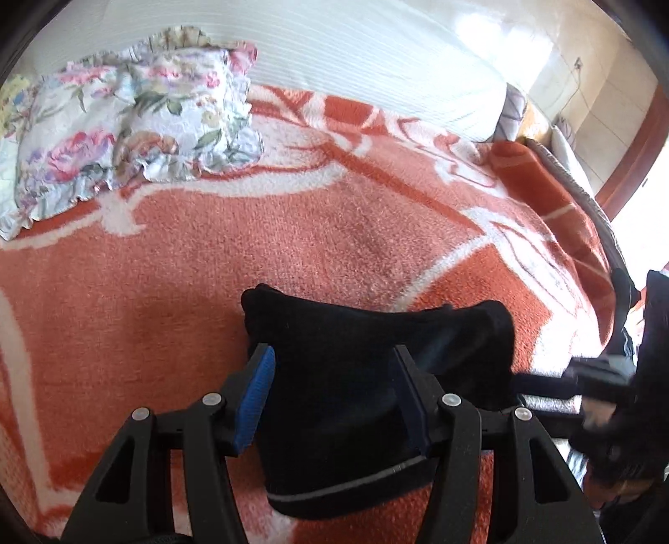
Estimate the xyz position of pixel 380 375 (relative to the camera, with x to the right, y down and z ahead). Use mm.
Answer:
(31, 59, 154)

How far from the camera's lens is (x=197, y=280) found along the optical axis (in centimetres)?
20.6

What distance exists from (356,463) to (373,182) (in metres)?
0.358

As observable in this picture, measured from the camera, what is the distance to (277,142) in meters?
0.365

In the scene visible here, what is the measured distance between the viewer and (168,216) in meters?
0.226

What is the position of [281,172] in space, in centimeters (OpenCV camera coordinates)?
(-6.9, -15.2, 32.6)

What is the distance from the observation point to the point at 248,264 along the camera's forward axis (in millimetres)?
231

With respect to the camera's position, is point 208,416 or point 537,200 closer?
point 208,416

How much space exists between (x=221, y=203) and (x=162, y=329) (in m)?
0.151

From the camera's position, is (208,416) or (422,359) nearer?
(208,416)

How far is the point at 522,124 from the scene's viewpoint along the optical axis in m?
0.628

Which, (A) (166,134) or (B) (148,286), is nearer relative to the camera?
(B) (148,286)

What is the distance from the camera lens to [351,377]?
152mm

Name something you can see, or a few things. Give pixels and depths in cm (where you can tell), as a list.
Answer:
- floral pillow [125, 125]
- black pants [359, 376]: 15.3 cm
- white striped bolster [356, 62]: 38.4 cm

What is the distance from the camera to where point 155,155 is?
0.245m

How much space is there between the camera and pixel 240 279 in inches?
8.73

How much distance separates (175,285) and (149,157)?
19.4cm

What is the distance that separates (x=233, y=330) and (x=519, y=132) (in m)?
1.100
